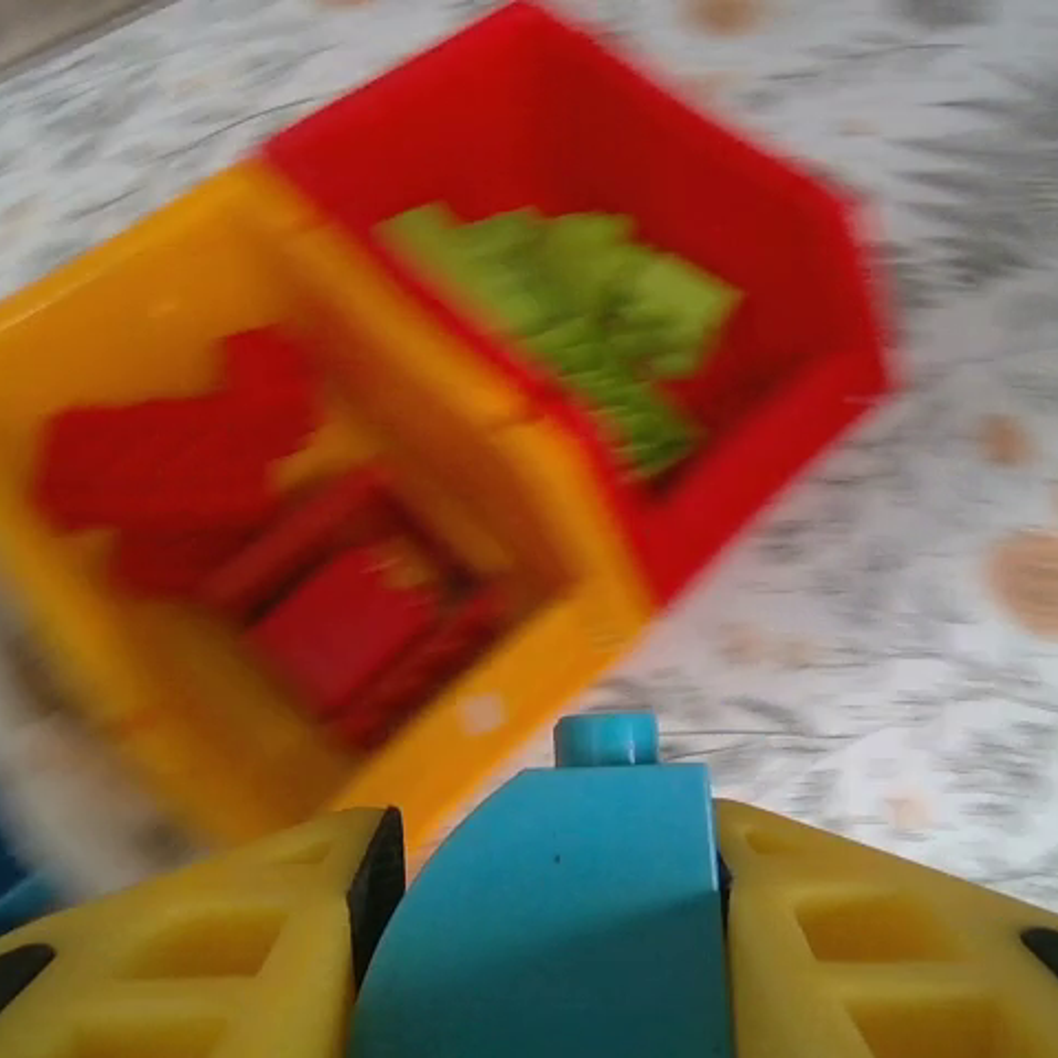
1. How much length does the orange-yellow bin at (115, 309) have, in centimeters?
I'd put the orange-yellow bin at (115, 309) at 18.0 cm.
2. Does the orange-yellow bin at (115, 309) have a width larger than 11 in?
No.
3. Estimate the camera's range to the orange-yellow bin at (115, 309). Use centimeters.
Around 24.8 cm.
